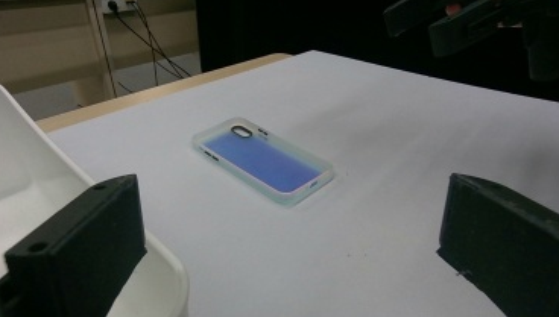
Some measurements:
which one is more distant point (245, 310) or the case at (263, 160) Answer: The case at (263, 160) sits farther back.
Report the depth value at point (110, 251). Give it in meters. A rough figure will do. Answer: About 0.07 m.
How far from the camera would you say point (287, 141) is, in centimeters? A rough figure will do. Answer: It's about 38 cm away.
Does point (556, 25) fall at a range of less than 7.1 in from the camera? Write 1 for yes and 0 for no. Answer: 0
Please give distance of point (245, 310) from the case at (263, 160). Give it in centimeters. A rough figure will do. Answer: I'd say 17 cm.
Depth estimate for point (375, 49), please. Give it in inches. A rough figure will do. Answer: It's about 47 in away.
